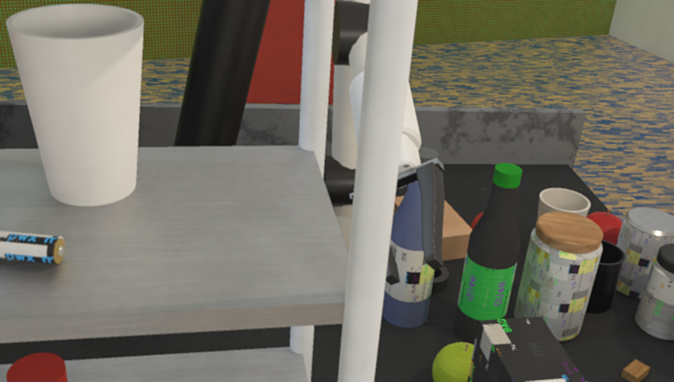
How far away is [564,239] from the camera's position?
33.97 inches

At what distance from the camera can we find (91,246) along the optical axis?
384 millimetres

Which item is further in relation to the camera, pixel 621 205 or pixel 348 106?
pixel 621 205

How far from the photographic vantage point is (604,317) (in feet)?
3.211

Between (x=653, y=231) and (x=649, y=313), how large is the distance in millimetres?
110

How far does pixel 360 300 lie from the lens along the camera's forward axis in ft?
1.134

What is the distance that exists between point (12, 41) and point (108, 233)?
0.362 feet

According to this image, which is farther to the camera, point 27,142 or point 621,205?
point 621,205

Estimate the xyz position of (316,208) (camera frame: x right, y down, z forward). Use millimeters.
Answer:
(-12, 11, 434)

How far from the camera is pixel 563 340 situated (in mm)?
921

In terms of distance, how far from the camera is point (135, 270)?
1.203ft

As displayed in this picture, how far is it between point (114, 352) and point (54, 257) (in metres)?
0.536

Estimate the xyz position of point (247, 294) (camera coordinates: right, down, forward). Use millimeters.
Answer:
(-43, 50, 356)

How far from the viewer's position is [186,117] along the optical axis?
896 millimetres

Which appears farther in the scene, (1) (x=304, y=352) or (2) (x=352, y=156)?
(2) (x=352, y=156)

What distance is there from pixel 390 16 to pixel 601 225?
34.87 inches

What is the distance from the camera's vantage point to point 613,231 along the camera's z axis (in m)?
1.075

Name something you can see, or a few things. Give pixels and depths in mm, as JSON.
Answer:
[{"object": "jar", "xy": [559, 271], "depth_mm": 874}, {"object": "cup", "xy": [83, 95], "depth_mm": 382}, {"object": "block", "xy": [635, 372], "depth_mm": 868}, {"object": "can", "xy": [641, 247], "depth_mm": 984}]
